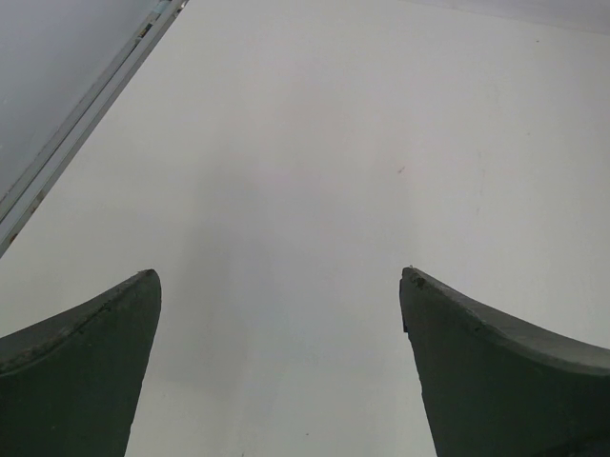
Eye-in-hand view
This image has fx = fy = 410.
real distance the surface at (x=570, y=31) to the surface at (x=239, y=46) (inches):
13.4
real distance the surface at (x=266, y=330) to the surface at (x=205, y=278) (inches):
2.0
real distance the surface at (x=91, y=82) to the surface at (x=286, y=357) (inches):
12.4
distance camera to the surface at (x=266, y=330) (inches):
9.2
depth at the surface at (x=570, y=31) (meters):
0.434
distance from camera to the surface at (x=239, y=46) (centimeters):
38.1
